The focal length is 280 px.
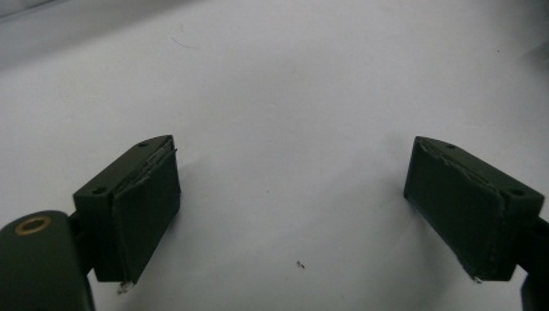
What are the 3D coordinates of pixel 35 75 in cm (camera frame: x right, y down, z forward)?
(-10.7, -3.6, 12.4)

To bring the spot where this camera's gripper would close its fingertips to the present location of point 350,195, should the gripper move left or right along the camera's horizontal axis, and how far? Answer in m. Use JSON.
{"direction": "right", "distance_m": 0.018}

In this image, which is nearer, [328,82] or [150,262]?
[150,262]

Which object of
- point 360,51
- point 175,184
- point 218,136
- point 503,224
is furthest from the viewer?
point 360,51

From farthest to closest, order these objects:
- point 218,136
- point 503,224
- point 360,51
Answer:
1. point 360,51
2. point 218,136
3. point 503,224

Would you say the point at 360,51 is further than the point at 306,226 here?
Yes

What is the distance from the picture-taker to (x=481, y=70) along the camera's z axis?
0.429 ft

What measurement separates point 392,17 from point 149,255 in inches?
6.02

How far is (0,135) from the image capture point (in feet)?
0.37

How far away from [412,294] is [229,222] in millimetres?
65

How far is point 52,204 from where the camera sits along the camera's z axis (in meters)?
0.10

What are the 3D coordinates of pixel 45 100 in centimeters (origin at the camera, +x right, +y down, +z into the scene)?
(-9.8, -2.4, 11.9)

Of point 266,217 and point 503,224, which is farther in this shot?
point 266,217

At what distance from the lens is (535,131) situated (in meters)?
0.12

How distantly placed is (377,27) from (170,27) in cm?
10.3

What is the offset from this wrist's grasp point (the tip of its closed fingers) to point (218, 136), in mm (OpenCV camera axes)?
(-33, -10, 2)

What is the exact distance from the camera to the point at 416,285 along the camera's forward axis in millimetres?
92

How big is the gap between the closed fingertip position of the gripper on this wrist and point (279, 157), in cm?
0.8

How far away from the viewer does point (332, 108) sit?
4.73 inches

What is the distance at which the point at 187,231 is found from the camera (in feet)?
0.32

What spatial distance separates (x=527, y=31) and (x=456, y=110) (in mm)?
69

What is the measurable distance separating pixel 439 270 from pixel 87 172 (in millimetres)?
131

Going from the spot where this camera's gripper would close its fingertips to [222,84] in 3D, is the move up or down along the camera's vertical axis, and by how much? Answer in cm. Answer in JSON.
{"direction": "up", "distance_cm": 3.3}

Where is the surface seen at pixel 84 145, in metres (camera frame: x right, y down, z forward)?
(-0.075, -0.004, 0.111)

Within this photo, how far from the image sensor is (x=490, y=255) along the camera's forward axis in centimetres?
6.1

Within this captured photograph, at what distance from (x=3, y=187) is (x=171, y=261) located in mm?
70

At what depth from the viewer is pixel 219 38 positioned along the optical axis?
0.14 meters
